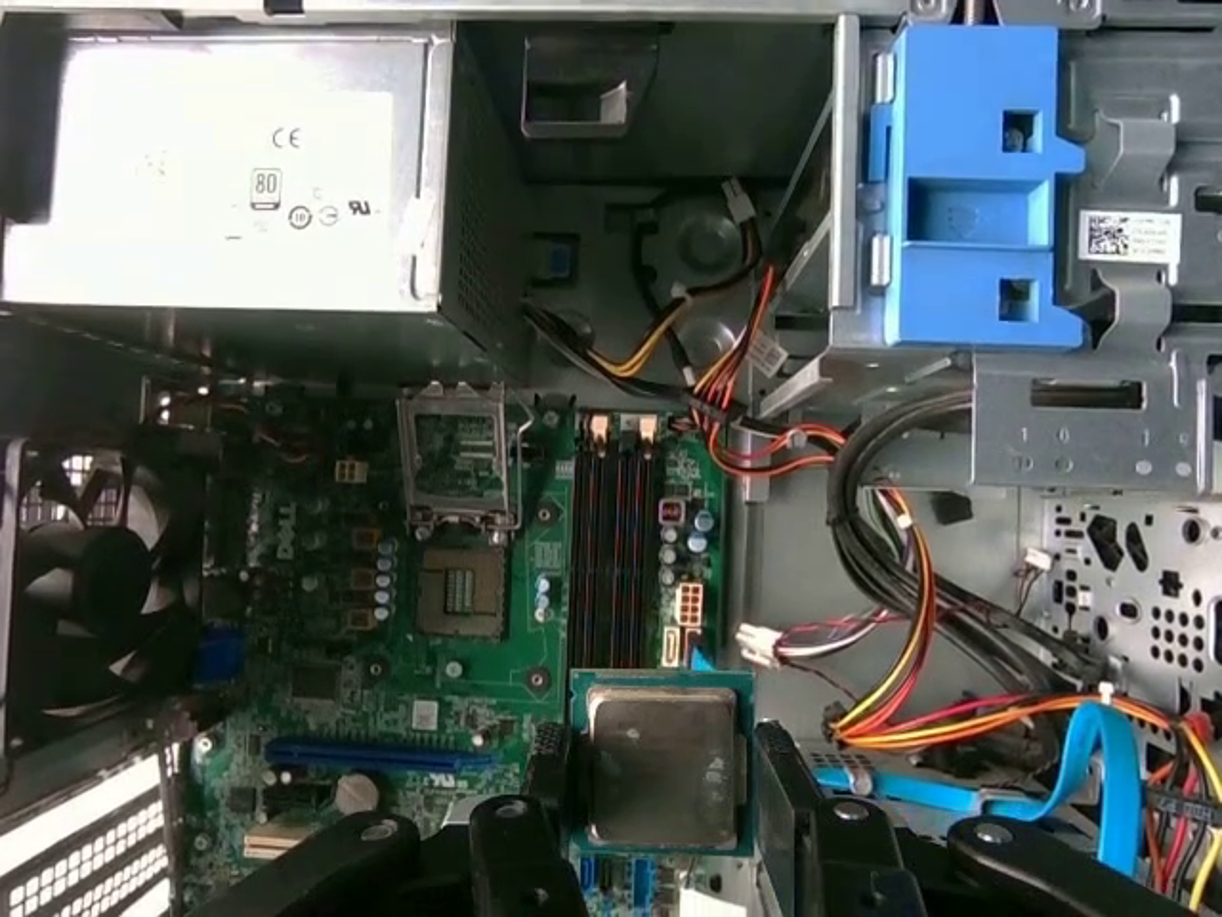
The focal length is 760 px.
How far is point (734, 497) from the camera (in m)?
0.349
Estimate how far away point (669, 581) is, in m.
0.332
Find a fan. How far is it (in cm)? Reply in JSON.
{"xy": [107, 549], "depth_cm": 25.4}
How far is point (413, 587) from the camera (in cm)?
34.6
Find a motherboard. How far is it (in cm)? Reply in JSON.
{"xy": [422, 558], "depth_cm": 34.6}
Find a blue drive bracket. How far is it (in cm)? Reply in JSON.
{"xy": [969, 153], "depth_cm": 18.8}
